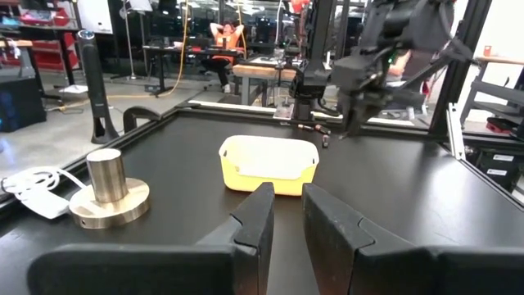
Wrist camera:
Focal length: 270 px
[request] Give the horizontal offset in the image from the fingertips to the yellow tray at pixel 260,159. Answer in inches. Just the number. Count right as positive.
[reply] -0.8
[request] The yellow tray at pixel 260,159: how far in front of the fingers, along the direction the hand points, in inches? Just the number.
[reply] 16.2
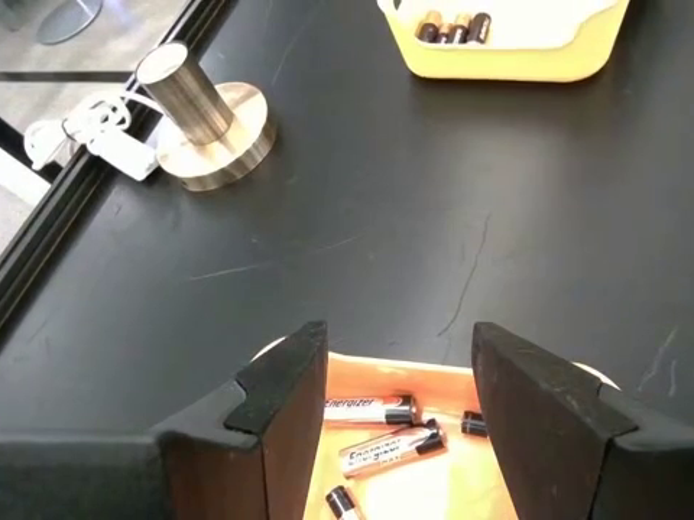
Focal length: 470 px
[request] Give the horizontal offset in the image from the fingertips to the battery at pixel 414,441. Answer in inches. Just the number. Use signs: + is right.
[reply] 0.7
[request] The yellow tray at pixel 564,64: how far in front of the fingers, along the direction the hand points, in inches? Just the number.
[reply] 10.9
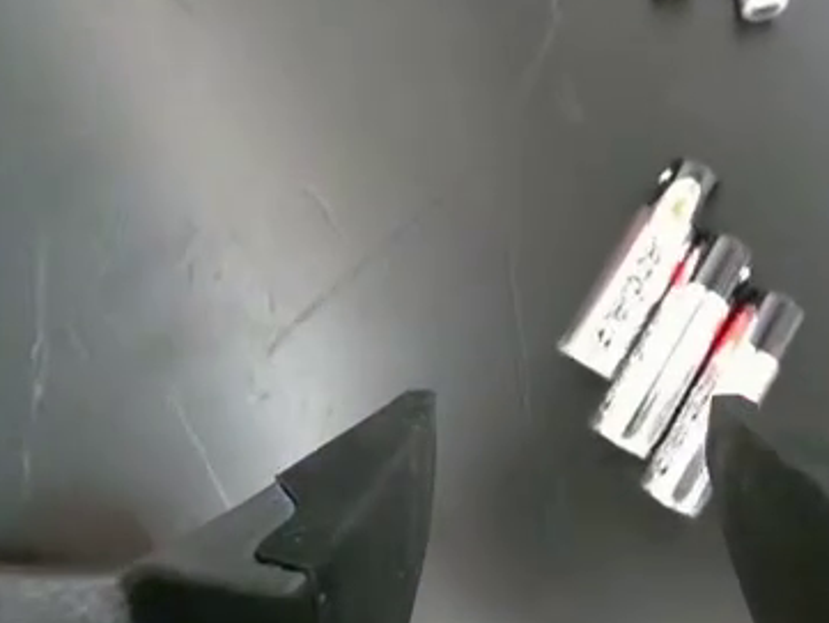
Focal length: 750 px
[request] Give the horizontal offset in the image from the fingertips to the silver-and-black battery at pixel 655,244. Answer in inches. Just the number. Use signs: + is right.
[reply] 1.0
[request] The silver-and-black battery at pixel 655,244: how far in front of the fingers, along the direction the hand points, in inches? Just the number.
[reply] 3.0
